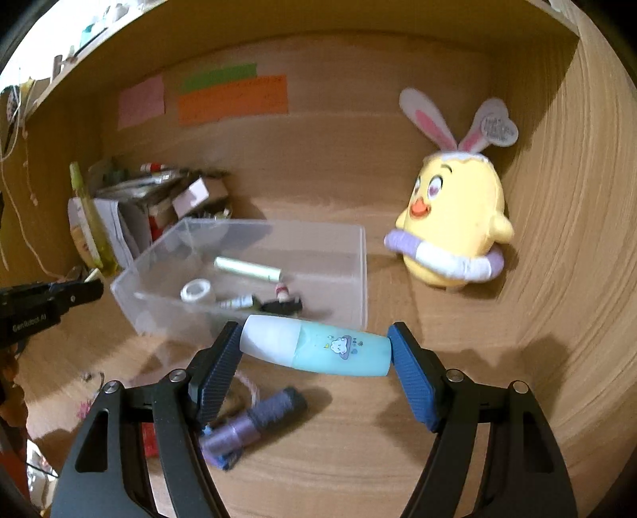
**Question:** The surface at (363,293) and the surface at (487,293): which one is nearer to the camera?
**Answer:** the surface at (363,293)

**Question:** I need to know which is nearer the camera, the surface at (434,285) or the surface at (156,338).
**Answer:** the surface at (156,338)

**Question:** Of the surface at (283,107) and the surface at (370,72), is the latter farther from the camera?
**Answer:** no

